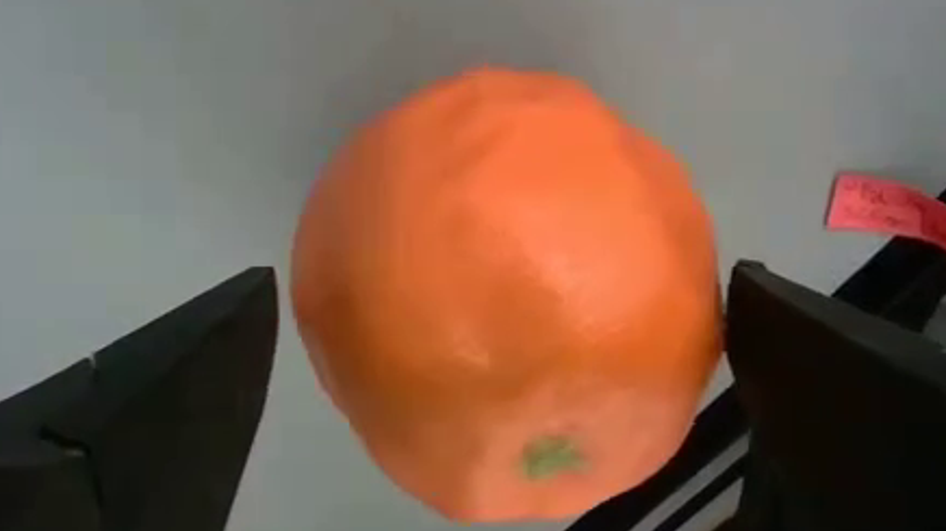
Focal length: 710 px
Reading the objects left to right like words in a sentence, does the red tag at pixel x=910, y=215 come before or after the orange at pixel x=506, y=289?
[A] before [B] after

B

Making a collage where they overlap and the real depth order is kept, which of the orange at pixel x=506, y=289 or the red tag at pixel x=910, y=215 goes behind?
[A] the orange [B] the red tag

B

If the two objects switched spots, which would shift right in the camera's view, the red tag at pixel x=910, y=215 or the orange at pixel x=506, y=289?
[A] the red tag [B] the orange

B

